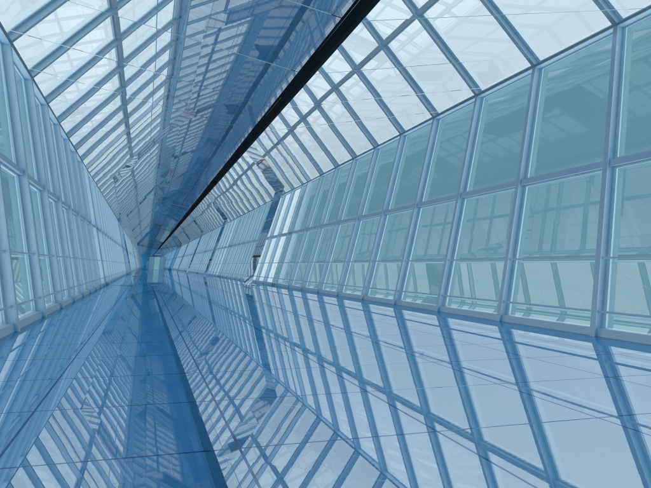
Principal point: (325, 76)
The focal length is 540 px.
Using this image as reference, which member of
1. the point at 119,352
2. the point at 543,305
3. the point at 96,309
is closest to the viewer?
the point at 119,352

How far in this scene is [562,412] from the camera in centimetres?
313

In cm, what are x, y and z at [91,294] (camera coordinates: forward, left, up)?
(1489, 648, -604)

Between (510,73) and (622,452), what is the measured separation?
8.62 meters

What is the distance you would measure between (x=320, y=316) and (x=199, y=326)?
2.37 metres

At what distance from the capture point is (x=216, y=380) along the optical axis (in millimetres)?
3893

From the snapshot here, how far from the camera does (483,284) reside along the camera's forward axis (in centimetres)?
3701

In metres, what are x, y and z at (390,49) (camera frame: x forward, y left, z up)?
(7.68, -0.93, 0.39)

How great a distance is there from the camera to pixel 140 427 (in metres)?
2.76

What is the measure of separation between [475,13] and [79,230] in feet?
46.2

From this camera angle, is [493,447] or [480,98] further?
[480,98]

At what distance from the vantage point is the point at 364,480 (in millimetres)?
2107

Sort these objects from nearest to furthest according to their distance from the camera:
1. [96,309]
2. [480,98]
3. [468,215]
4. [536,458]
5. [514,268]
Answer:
[536,458], [514,268], [96,309], [480,98], [468,215]

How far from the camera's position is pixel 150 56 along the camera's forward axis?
8761 millimetres

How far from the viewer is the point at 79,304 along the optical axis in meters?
11.3

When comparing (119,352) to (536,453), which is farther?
(119,352)

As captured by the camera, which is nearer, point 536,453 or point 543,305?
point 536,453

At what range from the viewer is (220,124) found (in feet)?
38.6

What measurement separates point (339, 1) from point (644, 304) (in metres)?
49.7

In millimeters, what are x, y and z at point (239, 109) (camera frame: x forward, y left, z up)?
(10472, 1676, -647)

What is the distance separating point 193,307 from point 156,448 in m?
8.82

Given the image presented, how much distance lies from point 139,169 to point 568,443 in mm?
18844

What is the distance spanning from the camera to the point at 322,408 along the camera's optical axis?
316cm
